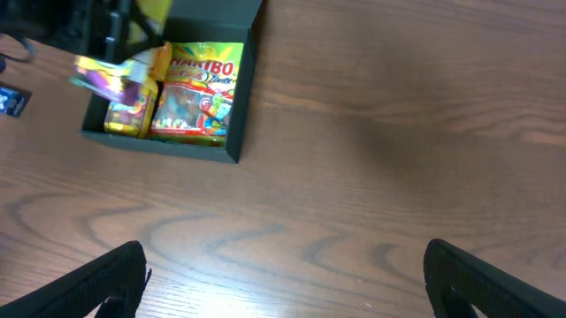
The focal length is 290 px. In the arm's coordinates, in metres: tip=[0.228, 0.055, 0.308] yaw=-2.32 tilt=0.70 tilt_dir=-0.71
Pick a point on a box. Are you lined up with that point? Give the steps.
Box: at (210, 20)
Spot straight below the gripper: (287, 244)
Gap right in the picture: about -0.107 m
Gap up in the picture: about 0.302 m
Picture right, in the arm's axes = (cos(yaw), sin(yaw)) = (cos(-2.32), sin(-2.32)) = (-0.681, -0.732)
Picture up, in the arm's axes = (-sin(yaw), cos(yaw)) = (0.732, -0.681)
Move = gap right * picture right + gap up * picture up = -0.107 * (-0.681, -0.732) + 0.302 * (0.732, -0.681) = (0.294, -0.127) m
New position = tip + move = (0.228, 0.055) + (0.294, -0.127) = (0.522, -0.072) m
Distance to move = sqrt(0.294^2 + (-0.127)^2) = 0.320 m
Lined up (within 0.02 m)? 0.320 >= 0.02, so no
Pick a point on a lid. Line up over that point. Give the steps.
Lid: at (239, 17)
Spot straight below the gripper: (287, 244)
Gap right in the picture: about -0.069 m
Gap up in the picture: about 0.312 m
Picture right, in the arm's axes = (cos(yaw), sin(yaw)) = (cos(-2.32), sin(-2.32)) = (-0.681, -0.732)
Picture up, in the arm's axes = (-sin(yaw), cos(yaw)) = (0.732, -0.681)
Move = gap right * picture right + gap up * picture up = -0.069 * (-0.681, -0.732) + 0.312 * (0.732, -0.681) = (0.275, -0.162) m
New position = tip + move = (0.228, 0.055) + (0.275, -0.162) = (0.503, -0.107) m
Distance to move = sqrt(0.275^2 + (-0.162)^2) = 0.319 m
Already lined up (within 0.02 m)? 0.319 >= 0.02, so no
